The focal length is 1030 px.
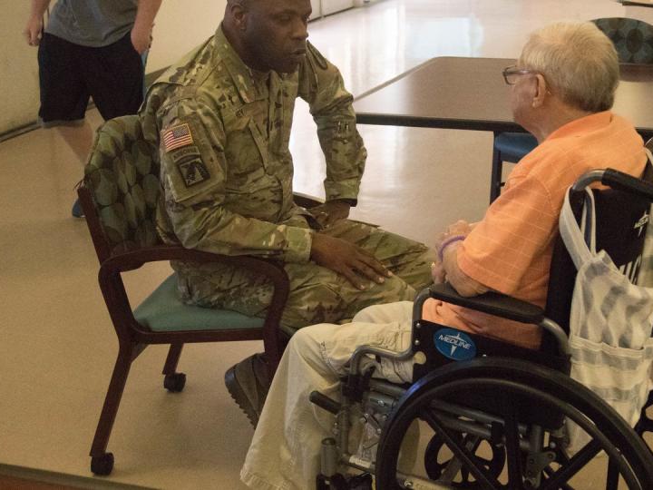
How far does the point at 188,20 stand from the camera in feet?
26.4

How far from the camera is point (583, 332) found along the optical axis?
179 cm

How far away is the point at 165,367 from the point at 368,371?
1147 mm

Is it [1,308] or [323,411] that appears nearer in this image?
[323,411]

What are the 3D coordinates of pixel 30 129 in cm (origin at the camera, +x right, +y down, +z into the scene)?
(-172, -67, 603)

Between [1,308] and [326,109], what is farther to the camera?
[1,308]

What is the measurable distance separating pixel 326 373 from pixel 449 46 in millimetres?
7485

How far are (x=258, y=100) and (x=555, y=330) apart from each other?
40.2 inches

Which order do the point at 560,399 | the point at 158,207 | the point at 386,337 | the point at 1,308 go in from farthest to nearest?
the point at 1,308 > the point at 158,207 > the point at 386,337 > the point at 560,399

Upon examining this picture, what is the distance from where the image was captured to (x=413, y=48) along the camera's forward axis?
908cm

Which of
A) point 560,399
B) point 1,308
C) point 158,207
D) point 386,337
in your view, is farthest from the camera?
point 1,308

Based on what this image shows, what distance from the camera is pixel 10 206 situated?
470 cm

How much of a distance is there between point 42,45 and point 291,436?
8.97ft

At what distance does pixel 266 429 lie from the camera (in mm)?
2182

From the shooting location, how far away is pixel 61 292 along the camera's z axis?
12.3 ft

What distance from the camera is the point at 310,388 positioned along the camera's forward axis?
6.96 ft

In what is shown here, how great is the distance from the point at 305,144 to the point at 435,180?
3.58 feet

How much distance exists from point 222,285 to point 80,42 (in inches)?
85.8

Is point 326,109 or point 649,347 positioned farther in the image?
point 326,109

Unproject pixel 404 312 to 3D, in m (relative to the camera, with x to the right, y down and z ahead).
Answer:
(0.18, 0.15, 2.29)

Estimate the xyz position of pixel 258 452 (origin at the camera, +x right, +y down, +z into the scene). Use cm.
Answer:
(-14, 44, 219)

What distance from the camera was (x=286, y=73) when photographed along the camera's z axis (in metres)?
2.52

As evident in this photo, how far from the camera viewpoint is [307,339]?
2129 mm
